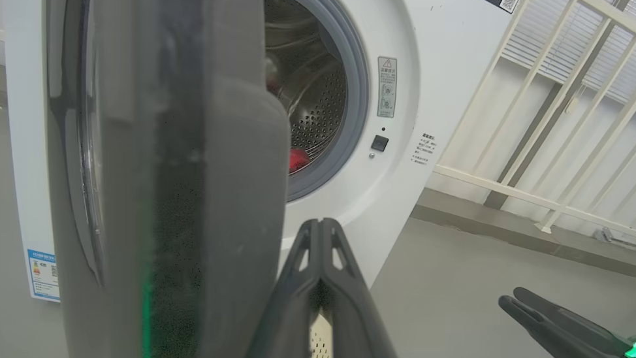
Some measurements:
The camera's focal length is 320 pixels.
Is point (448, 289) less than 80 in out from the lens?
yes
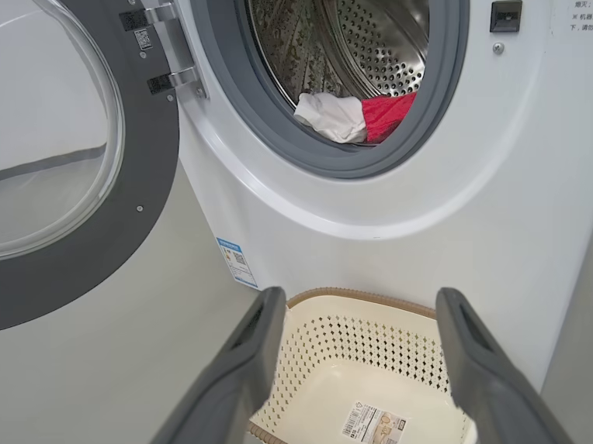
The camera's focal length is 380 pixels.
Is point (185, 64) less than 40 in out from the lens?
yes
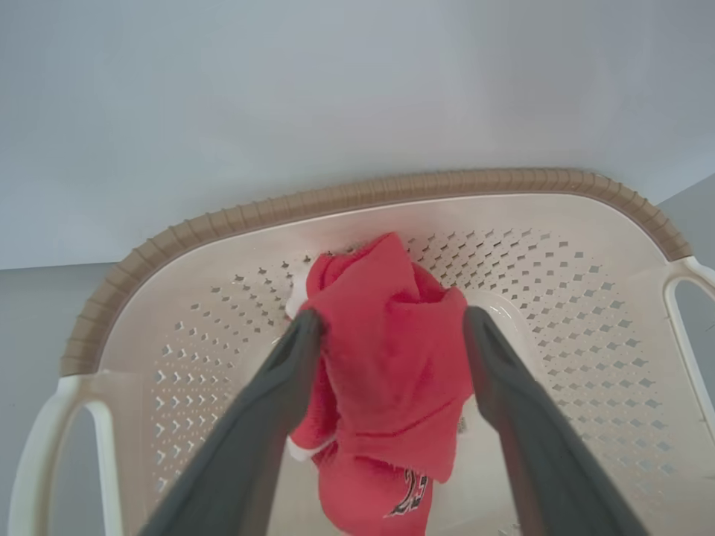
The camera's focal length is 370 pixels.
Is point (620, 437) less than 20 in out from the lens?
yes
